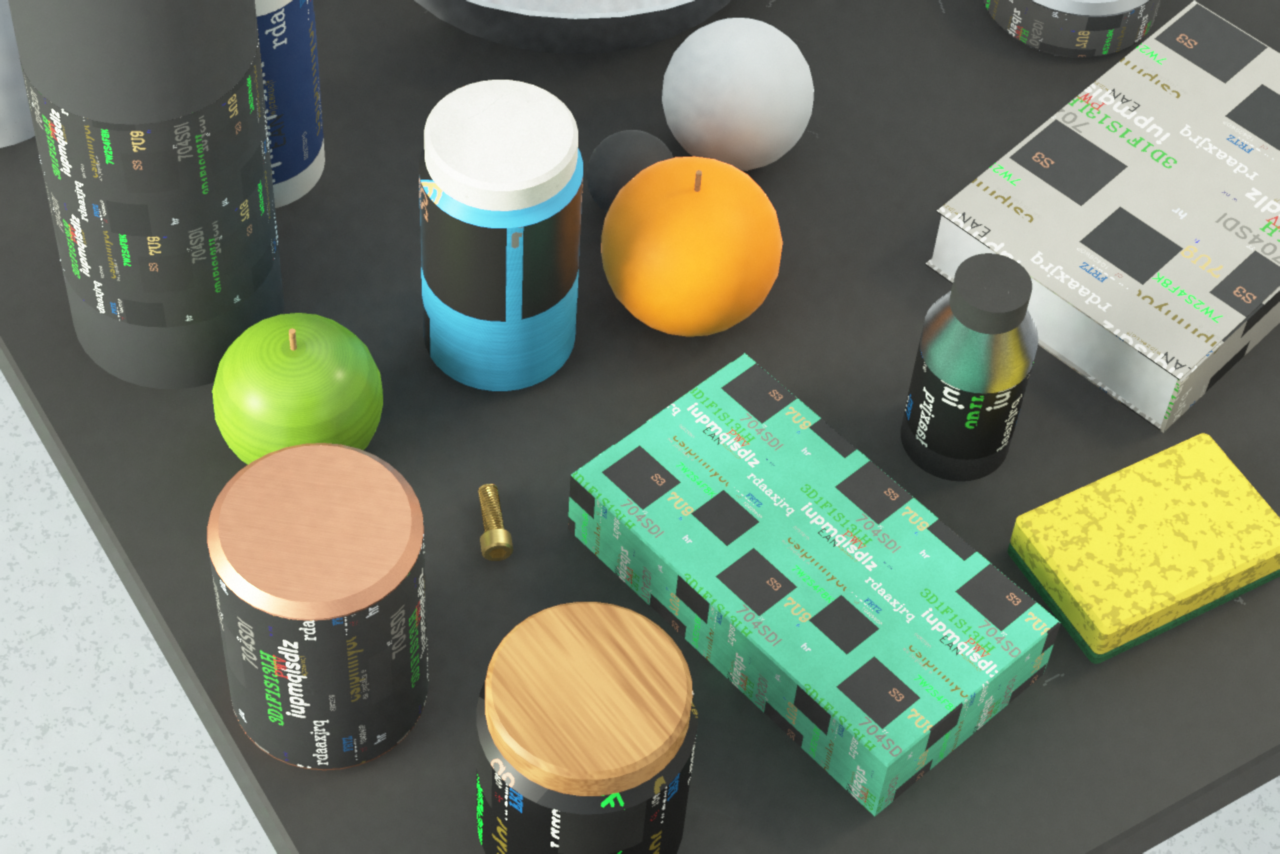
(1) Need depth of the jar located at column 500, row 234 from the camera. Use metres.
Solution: 0.952m
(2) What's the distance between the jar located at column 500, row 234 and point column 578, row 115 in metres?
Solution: 0.197m
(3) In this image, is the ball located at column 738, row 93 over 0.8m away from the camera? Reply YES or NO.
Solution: YES
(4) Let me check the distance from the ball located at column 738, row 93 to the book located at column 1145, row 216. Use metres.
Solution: 0.181m
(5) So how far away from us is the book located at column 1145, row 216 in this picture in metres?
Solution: 1.067m
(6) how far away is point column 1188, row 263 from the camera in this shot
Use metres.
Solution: 1.051m
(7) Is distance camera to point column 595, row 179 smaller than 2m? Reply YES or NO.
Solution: YES
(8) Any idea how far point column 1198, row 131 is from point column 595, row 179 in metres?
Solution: 0.267m
